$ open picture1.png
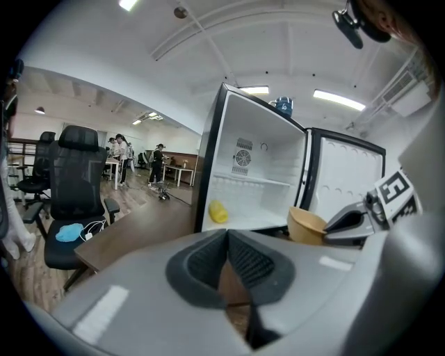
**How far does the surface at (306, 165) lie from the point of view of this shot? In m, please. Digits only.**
0.386

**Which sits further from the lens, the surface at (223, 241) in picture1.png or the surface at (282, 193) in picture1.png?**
surface at (282, 193) in picture1.png

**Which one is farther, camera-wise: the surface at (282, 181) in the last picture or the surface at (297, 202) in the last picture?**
surface at (282, 181) in the last picture

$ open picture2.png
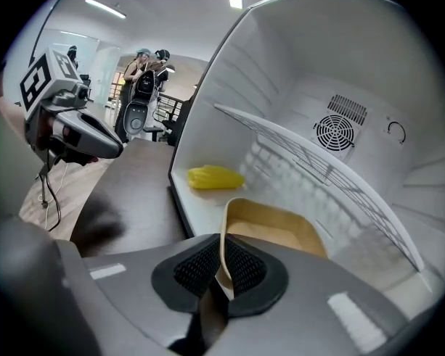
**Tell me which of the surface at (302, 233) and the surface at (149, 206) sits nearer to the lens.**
surface at (302, 233)

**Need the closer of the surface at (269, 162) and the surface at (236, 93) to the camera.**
surface at (236, 93)

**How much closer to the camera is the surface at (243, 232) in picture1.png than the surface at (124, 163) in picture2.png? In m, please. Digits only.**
0.162

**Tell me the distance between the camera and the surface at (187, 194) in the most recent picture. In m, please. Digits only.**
0.212

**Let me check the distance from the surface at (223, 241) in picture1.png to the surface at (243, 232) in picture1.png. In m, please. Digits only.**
0.023

